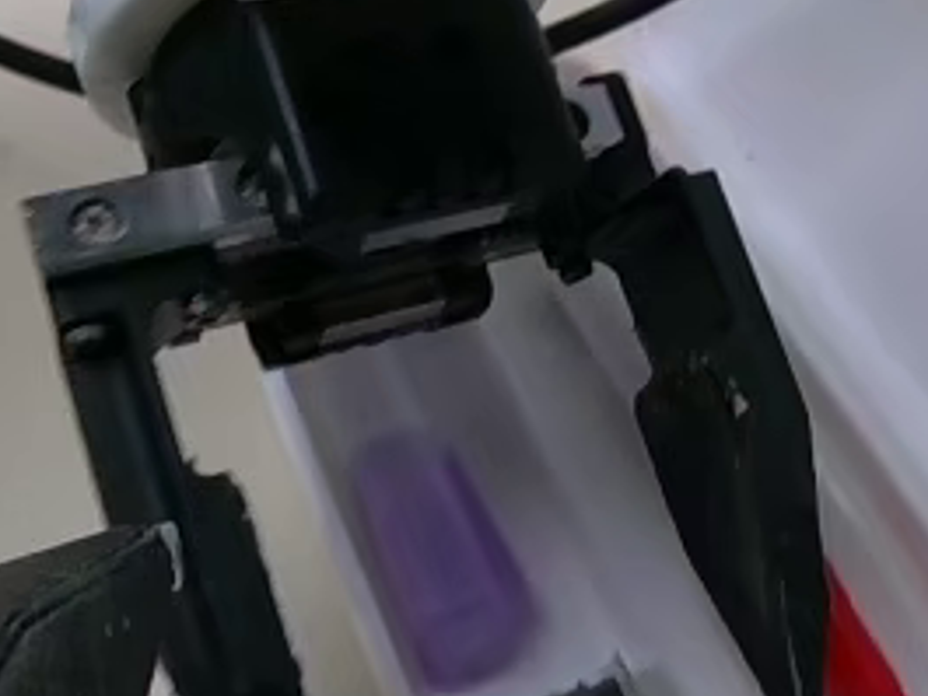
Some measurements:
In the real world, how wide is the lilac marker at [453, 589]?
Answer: 0.023m
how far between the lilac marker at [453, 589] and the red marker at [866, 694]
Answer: 0.067m
